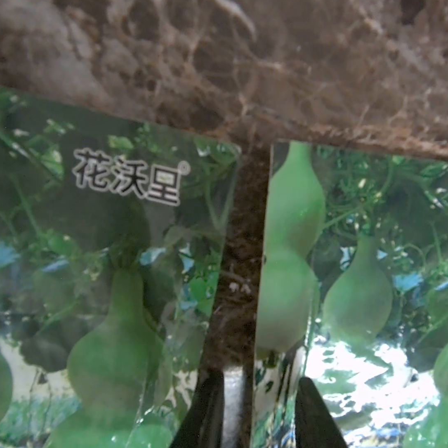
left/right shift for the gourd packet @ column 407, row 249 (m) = 0.051 right
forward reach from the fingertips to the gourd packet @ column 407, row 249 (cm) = 2.0
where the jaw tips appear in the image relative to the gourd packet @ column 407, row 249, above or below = below
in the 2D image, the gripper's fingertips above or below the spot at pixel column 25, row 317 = below
